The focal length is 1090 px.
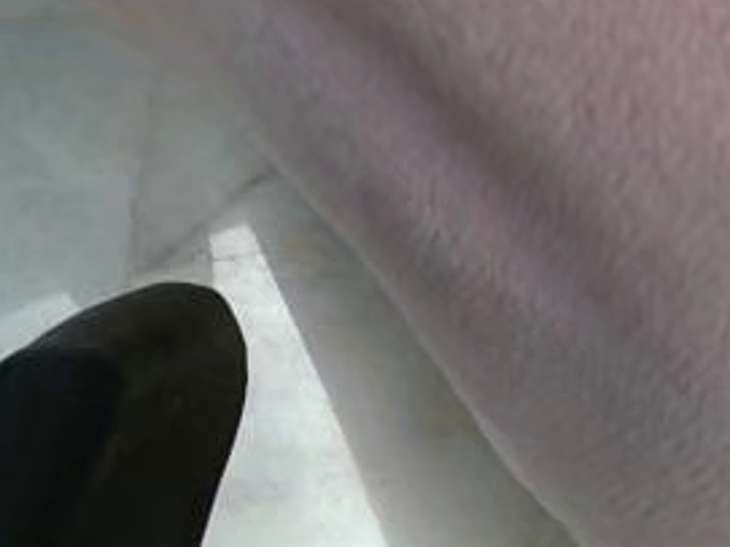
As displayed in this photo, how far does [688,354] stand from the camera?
6.7 cm

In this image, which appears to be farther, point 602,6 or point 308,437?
point 308,437

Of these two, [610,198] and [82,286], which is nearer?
[610,198]

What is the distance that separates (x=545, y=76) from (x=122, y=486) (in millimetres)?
37

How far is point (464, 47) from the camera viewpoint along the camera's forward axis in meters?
0.07

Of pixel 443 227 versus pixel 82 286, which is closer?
pixel 443 227

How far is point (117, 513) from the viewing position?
0.07 metres

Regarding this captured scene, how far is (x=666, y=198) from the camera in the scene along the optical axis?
0.214ft

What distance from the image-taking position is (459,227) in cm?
7.6

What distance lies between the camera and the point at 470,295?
0.257ft

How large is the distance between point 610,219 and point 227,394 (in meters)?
0.04

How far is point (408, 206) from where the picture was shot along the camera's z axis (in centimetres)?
7.8

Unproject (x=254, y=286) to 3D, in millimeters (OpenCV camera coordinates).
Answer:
(-68, 8, 670)

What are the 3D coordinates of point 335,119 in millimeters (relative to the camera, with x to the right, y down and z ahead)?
(-2, -11, 80)

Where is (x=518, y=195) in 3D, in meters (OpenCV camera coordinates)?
(0.010, -0.005, 0.072)

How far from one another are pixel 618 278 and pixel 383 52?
2.2cm

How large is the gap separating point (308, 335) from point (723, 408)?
0.61m

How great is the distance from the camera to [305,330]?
0.68 metres

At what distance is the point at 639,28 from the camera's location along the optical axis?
6.4 cm

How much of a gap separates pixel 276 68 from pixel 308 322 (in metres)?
0.60
